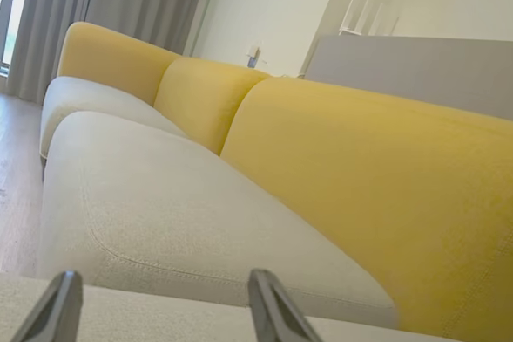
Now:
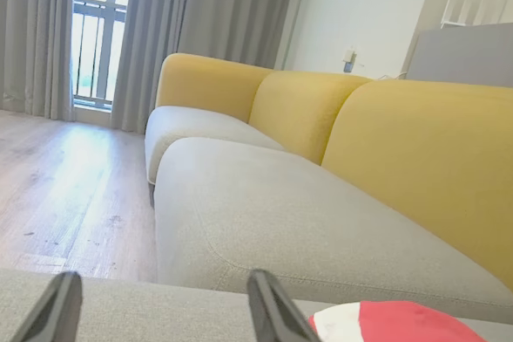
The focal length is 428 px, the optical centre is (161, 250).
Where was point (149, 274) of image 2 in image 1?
[30, 258]
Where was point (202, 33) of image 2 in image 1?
[112, 4]
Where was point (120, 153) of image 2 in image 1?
[14, 122]
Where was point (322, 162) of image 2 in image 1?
[221, 153]
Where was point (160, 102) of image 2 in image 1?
[61, 72]
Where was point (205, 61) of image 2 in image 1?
[112, 35]
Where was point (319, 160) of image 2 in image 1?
[218, 150]
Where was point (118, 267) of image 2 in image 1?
out of view
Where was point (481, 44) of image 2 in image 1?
[373, 54]
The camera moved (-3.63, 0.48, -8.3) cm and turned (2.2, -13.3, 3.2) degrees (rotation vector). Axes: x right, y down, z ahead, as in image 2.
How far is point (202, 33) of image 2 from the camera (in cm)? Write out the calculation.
Same point in image 1: (112, 4)
Lens distortion: small
Without the rotation = (112, 4) rotated by (-2.2, 13.3, -3.2) degrees = (199, 26)
Disparity in y = 26 - 33 = -7 px, too small to triangulate
Estimated depth: about 334.6 cm
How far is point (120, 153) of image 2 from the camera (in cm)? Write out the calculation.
Same point in image 1: (14, 122)
Lens distortion: small
Without the rotation = (14, 122) rotated by (-2.2, 13.3, -3.2) degrees = (114, 151)
Disparity in x = 114 - 120 = -6 px, too small to triangulate
Estimated depth: about 270.9 cm
